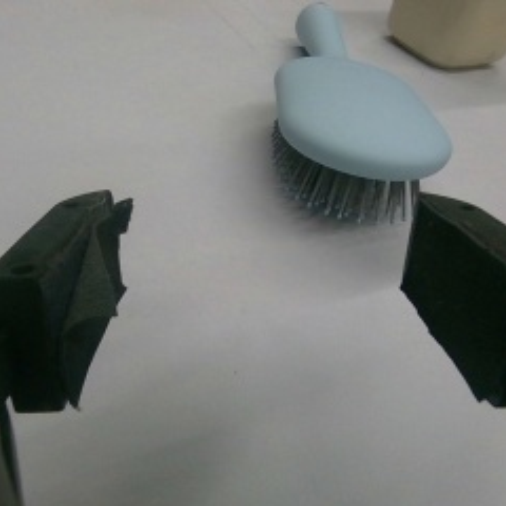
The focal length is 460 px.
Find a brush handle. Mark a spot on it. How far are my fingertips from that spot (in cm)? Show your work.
Where the fingertips would meet: at (260, 233), depth ≈ 10.8 cm
Brush handle: at (319, 32), depth ≈ 29.2 cm
Forward = object depth − fingertip depth = 29.2 − 10.8 = 18.4 cm
Right of the fingertips ≈ 4.6 cm
Down from the fingertips ≈ -13.7 cm
Total distance = √(forward² + right² + down²) = √(18.4² + 4.6² + (-13.7)²) = 23.4 cm
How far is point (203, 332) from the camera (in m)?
0.154
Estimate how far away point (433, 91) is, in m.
0.322
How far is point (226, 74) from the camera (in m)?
0.290
